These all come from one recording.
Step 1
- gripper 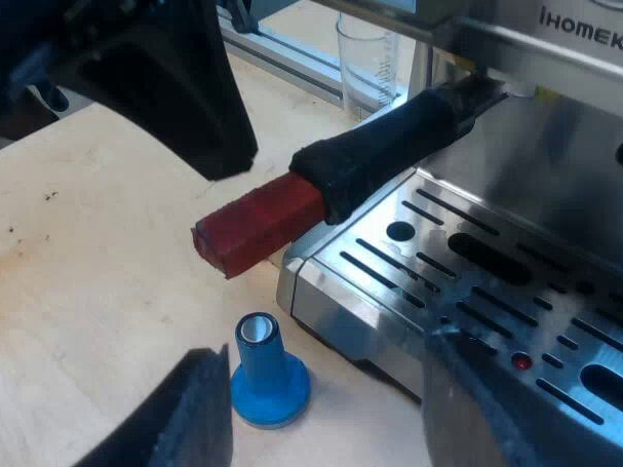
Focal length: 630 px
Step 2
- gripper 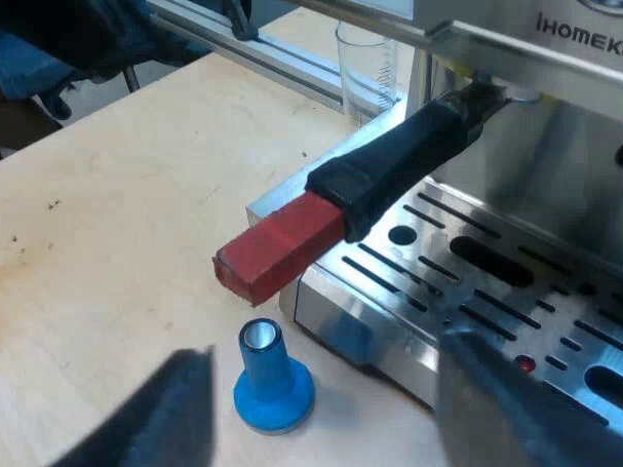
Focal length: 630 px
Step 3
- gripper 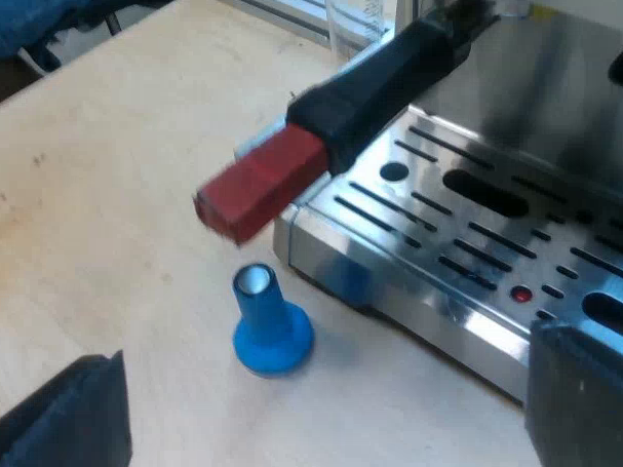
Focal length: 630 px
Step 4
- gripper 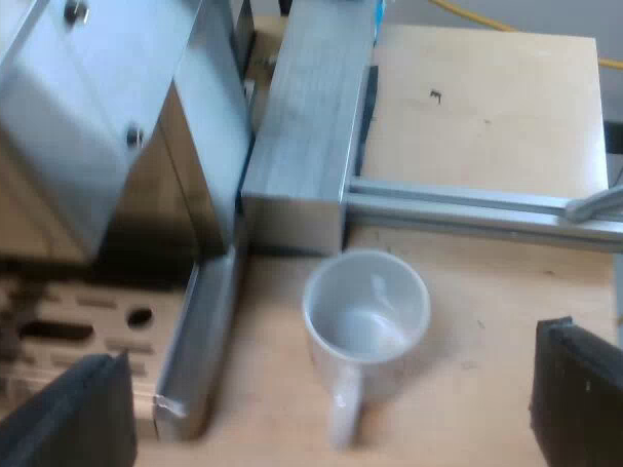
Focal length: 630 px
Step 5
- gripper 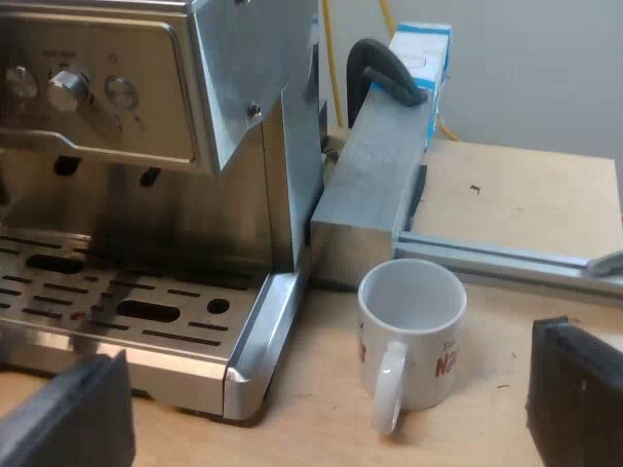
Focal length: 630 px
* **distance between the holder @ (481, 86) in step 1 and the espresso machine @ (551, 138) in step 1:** 0.107 meters
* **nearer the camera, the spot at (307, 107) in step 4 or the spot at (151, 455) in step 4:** the spot at (151, 455) in step 4
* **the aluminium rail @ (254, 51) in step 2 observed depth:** 0.680 meters
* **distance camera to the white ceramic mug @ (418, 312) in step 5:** 0.527 meters
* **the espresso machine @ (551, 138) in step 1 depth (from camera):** 0.362 meters
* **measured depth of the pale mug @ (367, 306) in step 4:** 0.470 meters
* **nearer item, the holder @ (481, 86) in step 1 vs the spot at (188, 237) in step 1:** the holder @ (481, 86) in step 1
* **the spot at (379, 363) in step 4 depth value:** 0.385 meters
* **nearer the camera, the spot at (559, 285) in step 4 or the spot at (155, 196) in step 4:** the spot at (155, 196) in step 4
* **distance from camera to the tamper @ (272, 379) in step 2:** 0.363 meters
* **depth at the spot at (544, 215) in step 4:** 0.520 meters
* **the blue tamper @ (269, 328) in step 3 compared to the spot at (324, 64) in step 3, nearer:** the blue tamper @ (269, 328) in step 3
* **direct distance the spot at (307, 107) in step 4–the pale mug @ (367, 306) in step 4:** 0.175 meters
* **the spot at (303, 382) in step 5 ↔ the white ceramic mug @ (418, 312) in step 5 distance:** 0.114 meters
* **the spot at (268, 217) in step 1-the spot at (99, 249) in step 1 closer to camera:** the spot at (268, 217) in step 1
